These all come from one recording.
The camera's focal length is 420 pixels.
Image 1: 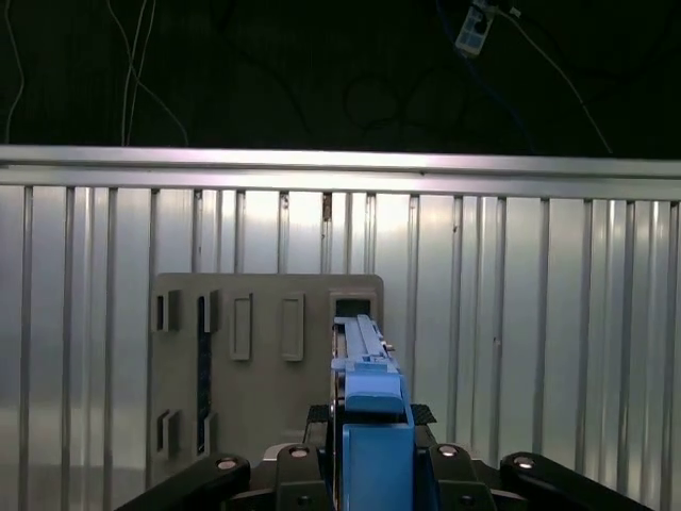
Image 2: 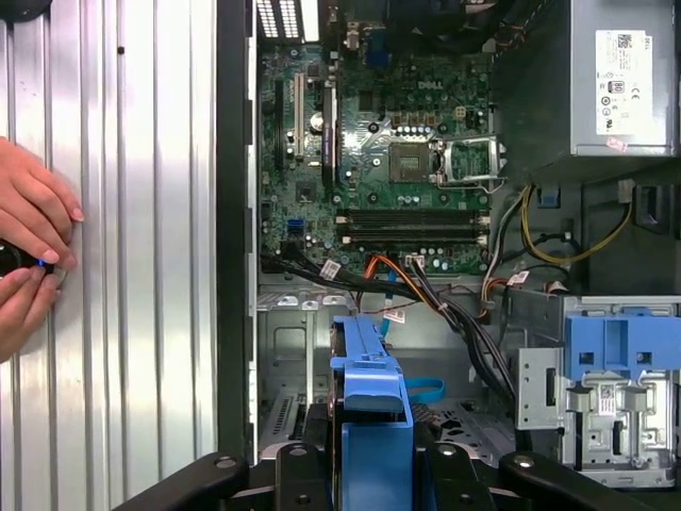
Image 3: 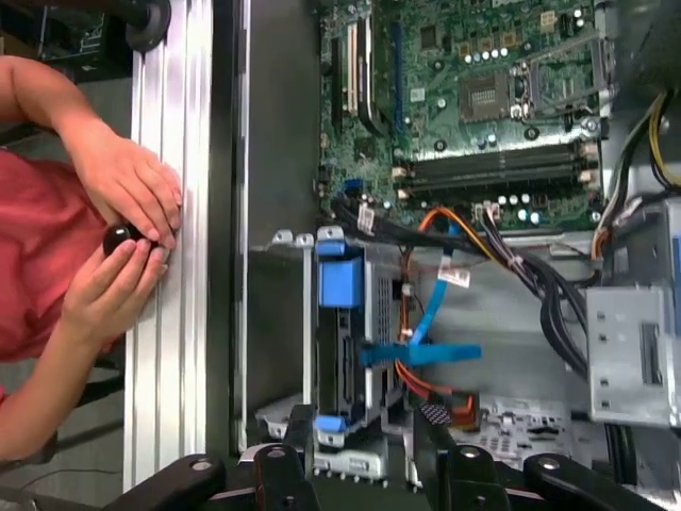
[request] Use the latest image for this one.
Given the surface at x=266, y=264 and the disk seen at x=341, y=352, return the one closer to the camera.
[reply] disk seen at x=341, y=352
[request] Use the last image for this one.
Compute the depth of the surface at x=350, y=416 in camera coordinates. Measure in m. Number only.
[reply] 0.254
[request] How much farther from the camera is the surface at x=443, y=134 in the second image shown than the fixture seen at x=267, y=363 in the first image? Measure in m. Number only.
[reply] 0.075
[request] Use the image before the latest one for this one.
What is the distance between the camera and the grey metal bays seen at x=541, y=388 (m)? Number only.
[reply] 0.310
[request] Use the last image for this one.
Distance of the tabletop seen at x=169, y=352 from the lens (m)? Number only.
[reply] 0.518
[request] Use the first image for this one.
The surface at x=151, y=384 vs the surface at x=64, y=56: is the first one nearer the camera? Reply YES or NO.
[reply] YES
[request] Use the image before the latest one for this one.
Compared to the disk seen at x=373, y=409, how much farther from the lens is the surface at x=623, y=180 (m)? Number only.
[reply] 0.255
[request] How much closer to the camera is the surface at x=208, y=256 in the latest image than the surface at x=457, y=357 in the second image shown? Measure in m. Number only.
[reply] 0.195
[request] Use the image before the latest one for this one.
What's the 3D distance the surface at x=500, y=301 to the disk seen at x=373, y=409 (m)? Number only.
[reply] 0.338
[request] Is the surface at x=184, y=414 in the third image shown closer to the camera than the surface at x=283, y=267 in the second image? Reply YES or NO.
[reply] NO
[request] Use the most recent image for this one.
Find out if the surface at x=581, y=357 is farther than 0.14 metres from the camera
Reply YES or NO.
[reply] YES
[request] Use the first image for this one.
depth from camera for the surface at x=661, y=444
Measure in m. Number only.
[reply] 0.382
